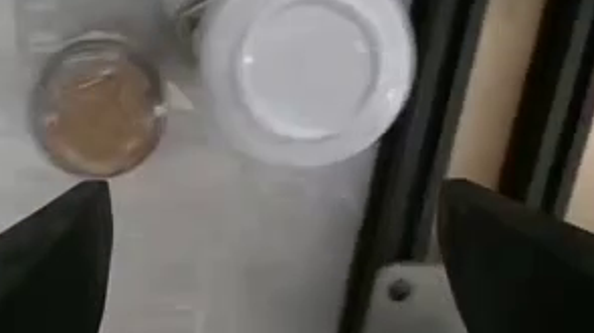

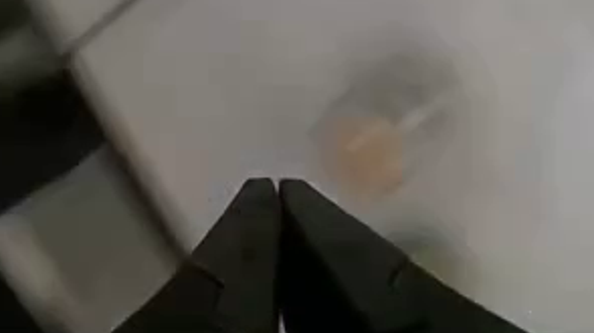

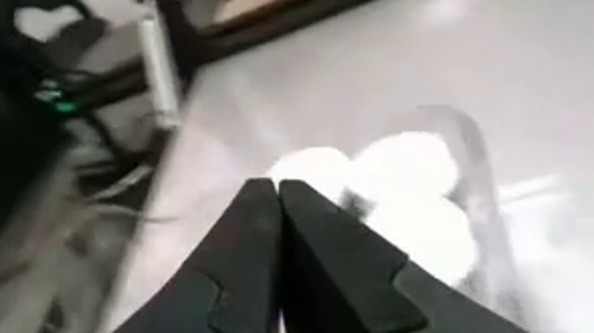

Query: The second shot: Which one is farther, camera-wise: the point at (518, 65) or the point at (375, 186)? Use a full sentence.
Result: Comparing how far the point at (518, 65) and the point at (375, 186) are from the camera, the farther is the point at (375, 186).
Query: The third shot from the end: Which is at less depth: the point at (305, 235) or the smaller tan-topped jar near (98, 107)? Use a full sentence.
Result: When the point at (305, 235) and the smaller tan-topped jar near (98, 107) are compared by distance to the camera, the closer is the smaller tan-topped jar near (98, 107).
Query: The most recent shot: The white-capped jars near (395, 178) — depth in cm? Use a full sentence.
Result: The white-capped jars near (395, 178) have a depth from the camera of 29.3 centimetres.
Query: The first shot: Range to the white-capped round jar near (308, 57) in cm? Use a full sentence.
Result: The white-capped round jar near (308, 57) appears at a camera distance of 13.3 centimetres.
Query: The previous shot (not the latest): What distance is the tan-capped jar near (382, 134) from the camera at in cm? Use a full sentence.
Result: The image puts the tan-capped jar near (382, 134) at a depth of 30.0 centimetres.
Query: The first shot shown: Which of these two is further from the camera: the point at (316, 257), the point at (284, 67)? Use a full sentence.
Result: Comparing the point at (316, 257) with the point at (284, 67), the object at greater depth is the point at (316, 257).
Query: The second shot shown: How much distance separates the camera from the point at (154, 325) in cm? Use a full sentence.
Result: From the lens, the point at (154, 325) is about 6.0 centimetres away.
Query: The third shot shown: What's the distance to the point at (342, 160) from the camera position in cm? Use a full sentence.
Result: Measured from the camera, the point at (342, 160) is 32.5 centimetres away.
